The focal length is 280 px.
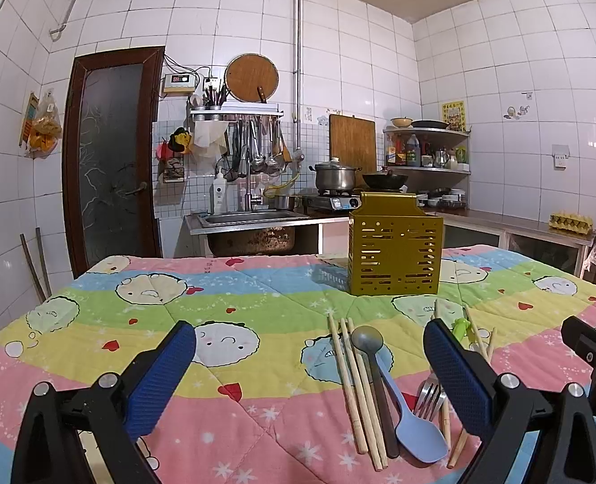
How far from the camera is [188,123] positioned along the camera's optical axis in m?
1.461

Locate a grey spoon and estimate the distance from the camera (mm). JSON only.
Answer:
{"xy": [367, 339], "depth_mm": 275}

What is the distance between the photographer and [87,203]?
4.405ft

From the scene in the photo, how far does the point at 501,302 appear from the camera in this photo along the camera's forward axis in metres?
0.346

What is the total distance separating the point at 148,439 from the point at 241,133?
65.94 inches

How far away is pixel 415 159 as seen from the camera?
6.751ft

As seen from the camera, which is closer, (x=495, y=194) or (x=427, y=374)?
(x=427, y=374)

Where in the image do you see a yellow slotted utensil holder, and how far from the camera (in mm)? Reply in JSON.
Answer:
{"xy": [396, 252], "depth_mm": 418}

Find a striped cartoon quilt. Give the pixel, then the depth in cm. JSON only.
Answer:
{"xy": [241, 301], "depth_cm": 41.0}

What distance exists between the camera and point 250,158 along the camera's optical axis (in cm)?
161.5

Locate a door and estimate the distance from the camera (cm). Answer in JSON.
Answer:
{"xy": [113, 158], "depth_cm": 137.1}

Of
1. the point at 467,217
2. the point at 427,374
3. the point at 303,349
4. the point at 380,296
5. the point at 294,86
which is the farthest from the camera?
the point at 294,86

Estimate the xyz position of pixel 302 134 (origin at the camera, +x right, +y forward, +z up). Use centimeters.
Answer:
(2.7, 183.3, 75.3)

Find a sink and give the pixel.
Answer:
[246, 218]

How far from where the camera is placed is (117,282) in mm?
443

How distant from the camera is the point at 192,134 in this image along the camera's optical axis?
1402 mm

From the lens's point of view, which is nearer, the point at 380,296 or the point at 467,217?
the point at 380,296

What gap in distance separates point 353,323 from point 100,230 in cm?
170.6

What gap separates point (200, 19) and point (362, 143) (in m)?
1.560

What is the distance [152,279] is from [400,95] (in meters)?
2.522

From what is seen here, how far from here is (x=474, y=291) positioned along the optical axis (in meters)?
0.398

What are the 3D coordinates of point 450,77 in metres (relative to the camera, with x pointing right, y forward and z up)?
(1.361, 1.893, 1.501)

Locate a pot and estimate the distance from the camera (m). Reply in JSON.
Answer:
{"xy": [335, 178], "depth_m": 1.568}
